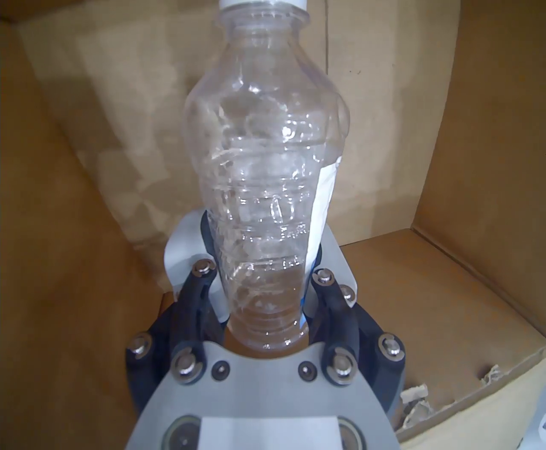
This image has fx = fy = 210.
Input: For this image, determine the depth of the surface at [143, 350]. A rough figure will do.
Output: 7 cm.
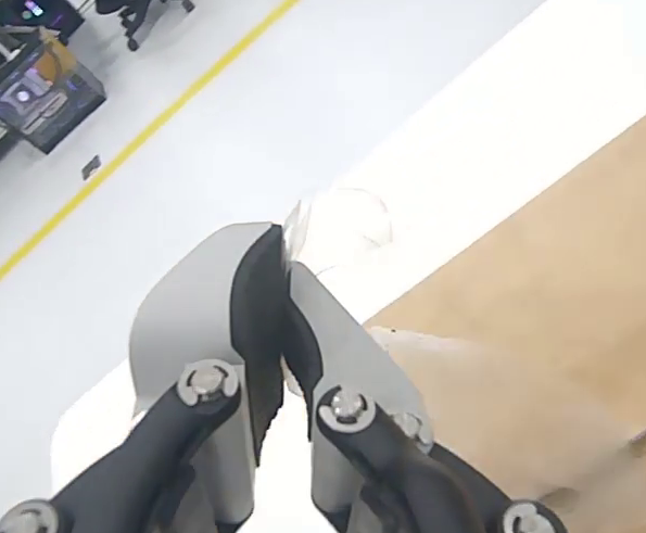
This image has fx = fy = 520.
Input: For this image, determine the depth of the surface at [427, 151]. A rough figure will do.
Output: 55 cm.
